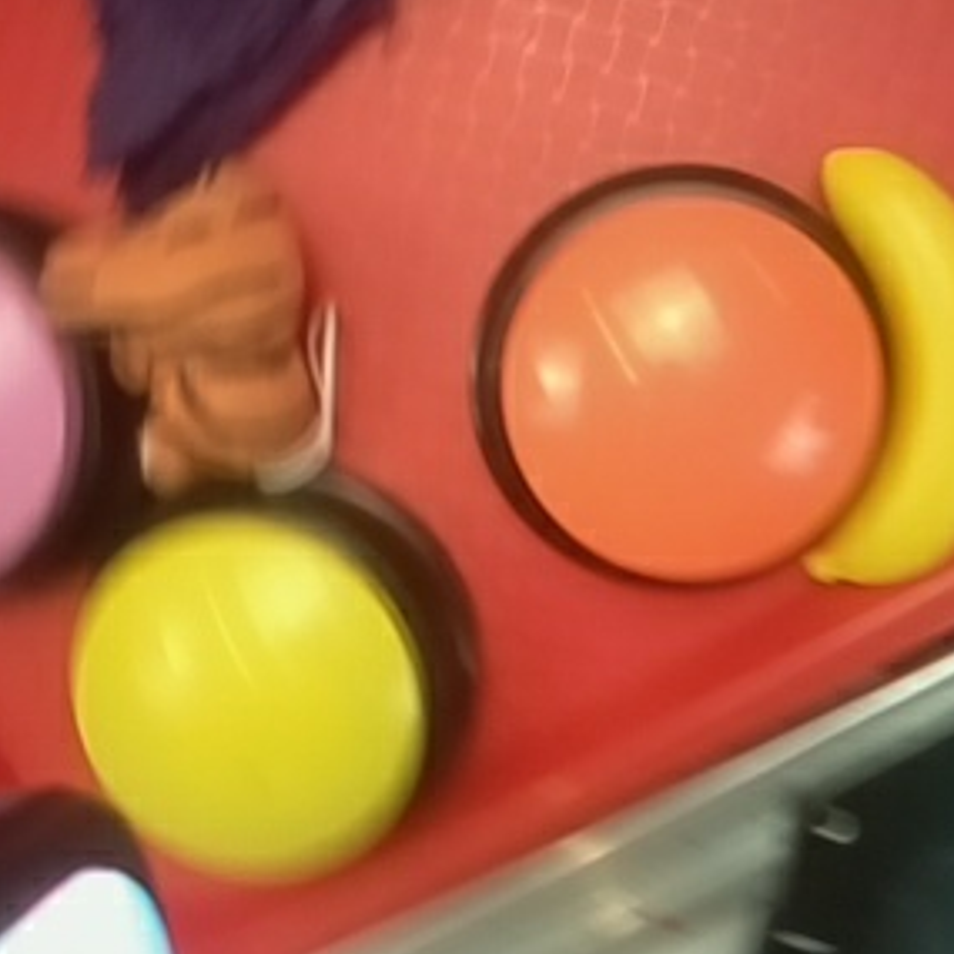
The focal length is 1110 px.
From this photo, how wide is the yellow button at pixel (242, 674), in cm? approx. 6.9 centimeters
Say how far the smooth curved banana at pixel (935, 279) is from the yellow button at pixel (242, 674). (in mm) approx. 154 millimeters
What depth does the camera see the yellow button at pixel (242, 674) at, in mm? approx. 210 millimeters
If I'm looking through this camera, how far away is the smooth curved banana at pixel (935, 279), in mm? approx. 215 millimeters
